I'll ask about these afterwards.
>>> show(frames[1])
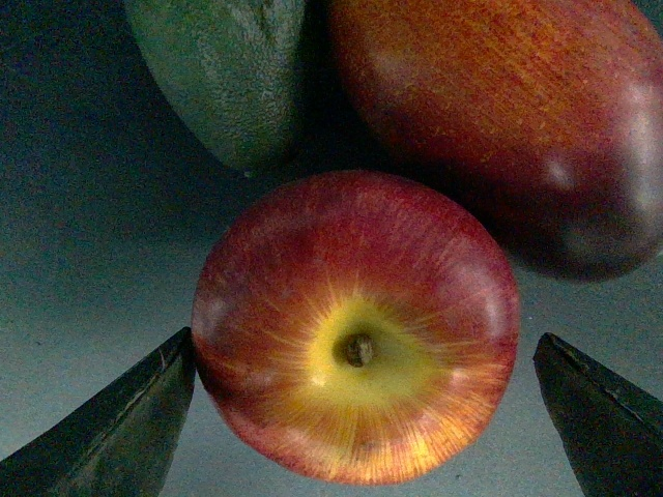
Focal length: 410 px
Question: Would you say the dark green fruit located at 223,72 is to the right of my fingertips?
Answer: No

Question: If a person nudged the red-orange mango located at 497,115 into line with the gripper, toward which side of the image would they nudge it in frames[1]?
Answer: Left

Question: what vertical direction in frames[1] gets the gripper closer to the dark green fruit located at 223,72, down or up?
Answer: Up

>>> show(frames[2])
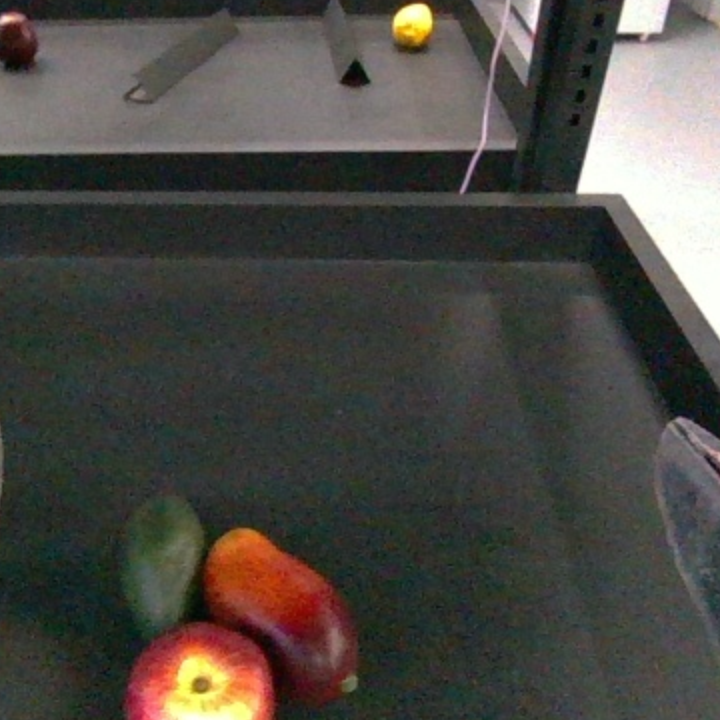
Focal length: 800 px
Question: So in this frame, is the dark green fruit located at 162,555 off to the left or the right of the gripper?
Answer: Left

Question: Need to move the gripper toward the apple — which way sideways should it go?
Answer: Left

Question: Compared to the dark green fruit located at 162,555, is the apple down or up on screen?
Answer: Down

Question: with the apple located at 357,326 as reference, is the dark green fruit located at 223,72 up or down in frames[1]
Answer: Up

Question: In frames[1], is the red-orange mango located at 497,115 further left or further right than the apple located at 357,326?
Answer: Right

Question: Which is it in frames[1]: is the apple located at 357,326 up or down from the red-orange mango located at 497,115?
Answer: Down

